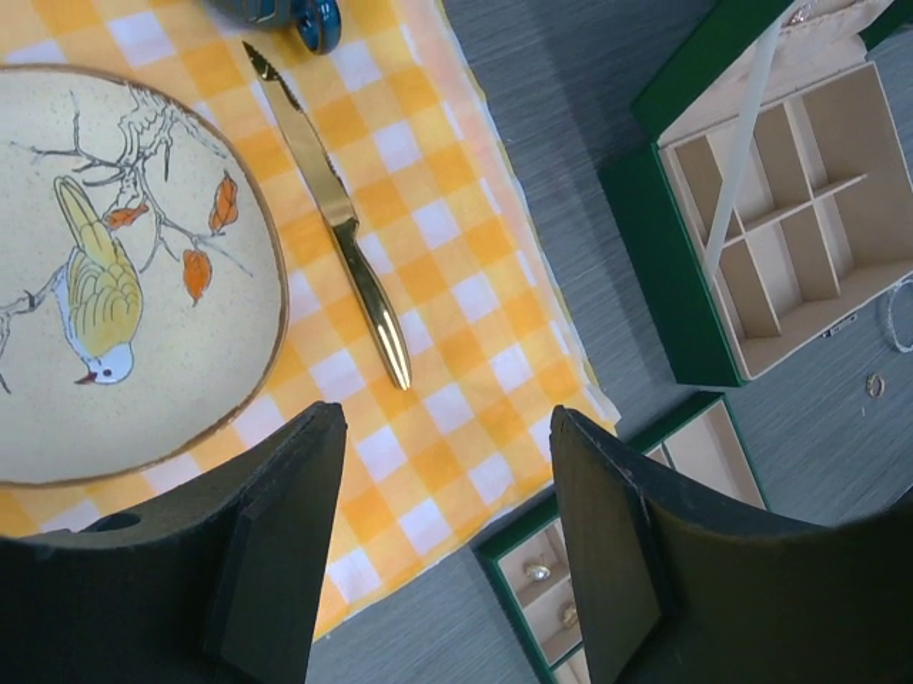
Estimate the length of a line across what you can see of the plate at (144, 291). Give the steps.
Physical size ≈ 18.5 cm
Edges: (144, 87), (144, 465)
Apparent size = 465 - 87 = 378 px
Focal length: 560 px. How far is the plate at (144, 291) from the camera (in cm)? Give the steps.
Depth = focal length · physical size / apparent size = 560 · 18.5 / 378 = 27.4 cm
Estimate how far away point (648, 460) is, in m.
0.102
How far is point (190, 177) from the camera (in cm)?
29.1
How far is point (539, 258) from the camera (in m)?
0.378
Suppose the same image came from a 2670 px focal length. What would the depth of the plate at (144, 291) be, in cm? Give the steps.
Depth = focal length · physical size / apparent size = 2670 · 18.5 / 378 = 130.7 cm
